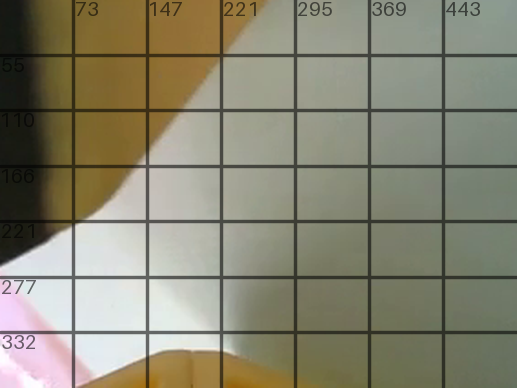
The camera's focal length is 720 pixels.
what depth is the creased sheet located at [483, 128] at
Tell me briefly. 7.4 centimetres or so.
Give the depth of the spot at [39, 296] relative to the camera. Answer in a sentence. It's about 12.6 centimetres away.
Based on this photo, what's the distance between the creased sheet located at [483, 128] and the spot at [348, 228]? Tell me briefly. Close to 2.1 centimetres.
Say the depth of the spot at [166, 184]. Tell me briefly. 10.0 centimetres or so.
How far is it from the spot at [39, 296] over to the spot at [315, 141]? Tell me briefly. About 6.5 centimetres apart.
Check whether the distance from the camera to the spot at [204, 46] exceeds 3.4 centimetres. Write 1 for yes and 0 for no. 1
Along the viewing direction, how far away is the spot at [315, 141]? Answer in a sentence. It's about 8.5 centimetres away.
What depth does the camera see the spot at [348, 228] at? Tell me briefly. Roughly 8.7 centimetres.
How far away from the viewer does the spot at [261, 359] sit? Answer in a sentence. The camera is 10.2 centimetres from the spot at [261, 359].
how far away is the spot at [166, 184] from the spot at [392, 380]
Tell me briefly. Estimated: 3.8 centimetres.
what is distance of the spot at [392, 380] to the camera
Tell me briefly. Depth: 9.2 centimetres.
